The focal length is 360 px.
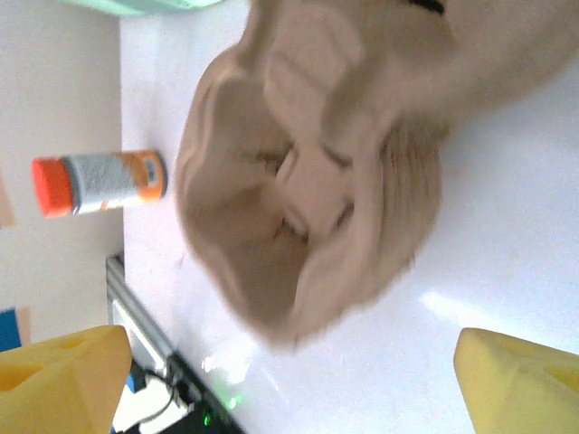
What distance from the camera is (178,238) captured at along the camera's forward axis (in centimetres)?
37.4

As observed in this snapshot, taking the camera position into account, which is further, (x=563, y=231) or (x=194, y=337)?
(x=194, y=337)

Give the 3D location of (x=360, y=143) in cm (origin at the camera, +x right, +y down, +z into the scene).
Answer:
(2.1, -2.2, 10.4)

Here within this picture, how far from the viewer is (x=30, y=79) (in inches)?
15.78

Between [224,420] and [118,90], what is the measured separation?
42.4 cm

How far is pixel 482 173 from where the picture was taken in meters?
0.157

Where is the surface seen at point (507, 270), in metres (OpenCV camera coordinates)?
(0.098, 0.024, 0.157)

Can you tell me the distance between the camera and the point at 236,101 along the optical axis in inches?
5.91

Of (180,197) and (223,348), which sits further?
(223,348)

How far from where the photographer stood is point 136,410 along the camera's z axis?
0.586 m

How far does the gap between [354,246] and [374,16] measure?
69 mm

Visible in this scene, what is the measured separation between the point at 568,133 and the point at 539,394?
11.3 cm

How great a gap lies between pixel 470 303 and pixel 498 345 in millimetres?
103

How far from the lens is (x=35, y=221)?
0.465 m

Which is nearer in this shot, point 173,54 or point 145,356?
point 173,54

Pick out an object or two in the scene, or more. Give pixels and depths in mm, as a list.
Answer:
- carrier [308,173]: 171 mm
- orange-capped bottle [100,183]: 322 mm

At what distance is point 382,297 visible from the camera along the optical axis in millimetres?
207

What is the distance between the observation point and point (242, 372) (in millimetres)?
334
